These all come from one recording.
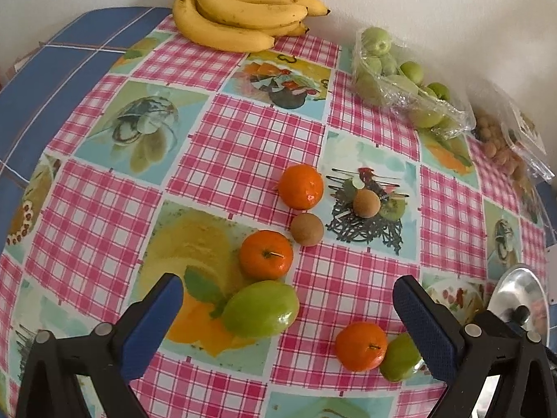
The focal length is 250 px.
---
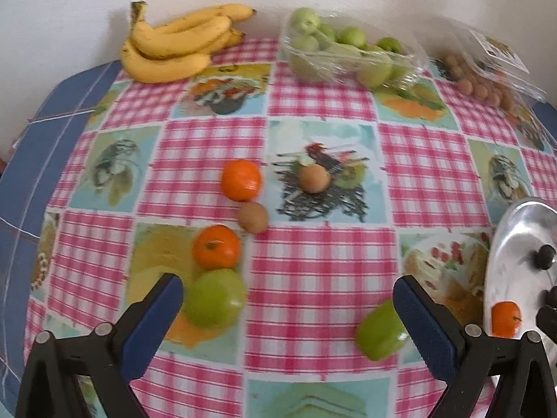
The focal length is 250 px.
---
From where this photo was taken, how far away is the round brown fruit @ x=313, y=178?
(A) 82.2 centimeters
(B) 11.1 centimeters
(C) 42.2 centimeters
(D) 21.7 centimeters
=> D
